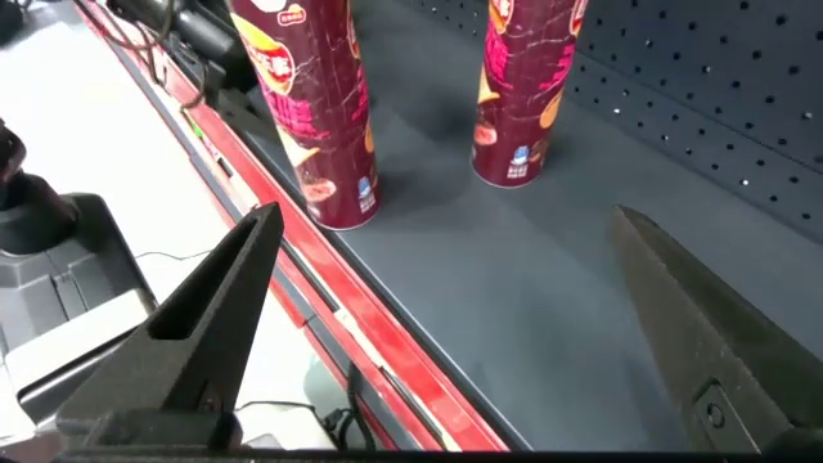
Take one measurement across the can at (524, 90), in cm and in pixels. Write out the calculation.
Actual span ≈ 5.7 cm
Opposite edges: (480, 86), (561, 95)
Span in the image = √((561 − 480)² + (95 − 86)²) = 81 px
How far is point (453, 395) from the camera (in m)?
0.274
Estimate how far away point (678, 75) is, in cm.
35.6
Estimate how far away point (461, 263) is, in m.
0.325
